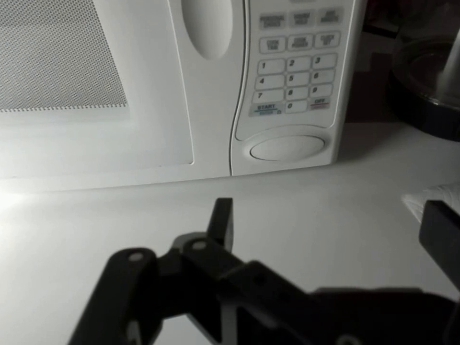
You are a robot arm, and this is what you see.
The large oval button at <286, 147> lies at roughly 30.0cm from the camera.
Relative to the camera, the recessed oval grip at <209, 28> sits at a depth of 22.0cm.
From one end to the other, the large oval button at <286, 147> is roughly 6.5cm.
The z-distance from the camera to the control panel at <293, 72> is 25.0cm.
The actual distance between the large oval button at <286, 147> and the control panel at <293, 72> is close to 7.0cm.
